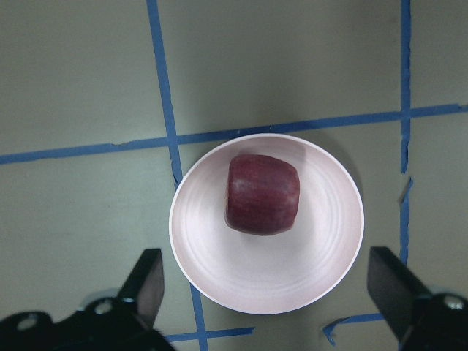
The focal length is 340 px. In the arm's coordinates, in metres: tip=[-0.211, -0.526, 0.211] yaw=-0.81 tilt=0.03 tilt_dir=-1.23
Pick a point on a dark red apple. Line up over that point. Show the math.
Dark red apple: pixel (262, 205)
Spot straight below the gripper: (252, 186)
Error right in the image ≈ 0.007 m
Error up in the image ≈ -0.015 m
Image right, in the arm's axes = (cos(yaw), sin(yaw)) = (cos(-0.81), sin(-0.81)) = (0.689, -0.724)
Image up, in the arm's axes = (-sin(yaw), cos(yaw)) = (0.724, 0.689)
Move = error right * image right + error up * image up = 0.007 * (0.689, -0.724) + (-0.015) * (0.724, 0.689) = (-0.006, -0.015) m
Goal = tip + move = (-0.211, -0.526) + (-0.006, -0.015) = (-0.217, -0.541) m
Length of the move = sqrt((-0.006)^2 + (-0.015)^2) = 0.016 m
Lined up to begin with (within 0.02 m)? 0.016 < 0.02, so yes
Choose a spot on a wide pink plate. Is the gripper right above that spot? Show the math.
Wide pink plate: pixel (278, 273)
Spot straight below the gripper: (252, 186)
Error right in the image ≈ 0.031 m
Error up in the image ≈ -0.119 m
Image right, in the arm's axes = (cos(yaw), sin(yaw)) = (cos(-0.81), sin(-0.81)) = (0.689, -0.724)
Image up, in the arm's axes = (-sin(yaw), cos(yaw)) = (0.724, 0.689)
Move = error right * image right + error up * image up = 0.031 * (0.689, -0.724) + (-0.119) * (0.724, 0.689) = (-0.065, -0.104) m
Goal = tip + move = (-0.211, -0.526) + (-0.065, -0.104) = (-0.276, -0.630) m
Length of the move = sqrt((-0.065)^2 + (-0.104)^2) = 0.123 m
Lined up (within 0.02 m)? 0.123 >= 0.02, so no
